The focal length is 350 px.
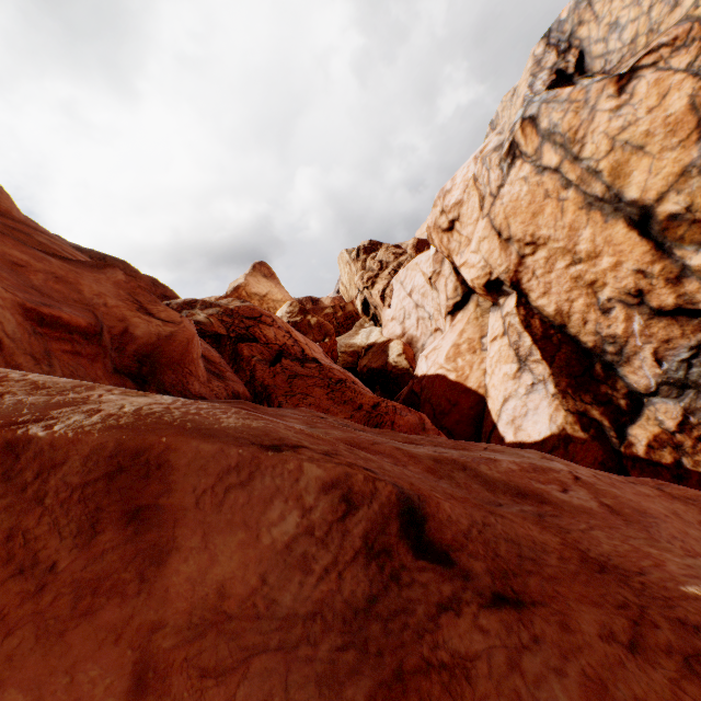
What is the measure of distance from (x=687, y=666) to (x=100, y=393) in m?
4.09

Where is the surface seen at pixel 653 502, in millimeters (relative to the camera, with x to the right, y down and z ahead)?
(4816, 2413, 5574)

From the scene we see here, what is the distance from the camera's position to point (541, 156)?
15.5m

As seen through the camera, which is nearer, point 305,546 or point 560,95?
point 305,546

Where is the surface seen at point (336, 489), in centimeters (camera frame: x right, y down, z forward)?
(-9, 86, 218)

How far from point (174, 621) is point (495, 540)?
2419 millimetres

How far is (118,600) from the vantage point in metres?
1.56

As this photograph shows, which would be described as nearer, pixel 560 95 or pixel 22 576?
pixel 22 576

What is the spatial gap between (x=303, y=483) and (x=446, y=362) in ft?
70.8

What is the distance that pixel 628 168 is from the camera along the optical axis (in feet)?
42.5

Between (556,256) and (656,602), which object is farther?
(556,256)

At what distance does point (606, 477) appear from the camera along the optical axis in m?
6.43

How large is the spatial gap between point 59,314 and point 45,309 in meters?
0.23

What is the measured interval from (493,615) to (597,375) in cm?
1698

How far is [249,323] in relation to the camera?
20500 mm

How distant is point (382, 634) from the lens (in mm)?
2004

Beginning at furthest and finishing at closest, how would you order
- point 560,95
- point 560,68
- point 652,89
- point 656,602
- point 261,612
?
1. point 560,68
2. point 560,95
3. point 652,89
4. point 656,602
5. point 261,612

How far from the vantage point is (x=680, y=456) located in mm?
13281

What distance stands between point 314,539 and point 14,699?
1287 mm

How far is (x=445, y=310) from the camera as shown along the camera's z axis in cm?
2580

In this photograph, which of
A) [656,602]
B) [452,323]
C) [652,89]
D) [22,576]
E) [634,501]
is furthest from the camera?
[452,323]

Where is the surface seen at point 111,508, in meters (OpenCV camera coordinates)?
(-1.15, 0.76, 1.68)

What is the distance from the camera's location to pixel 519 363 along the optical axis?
1692cm
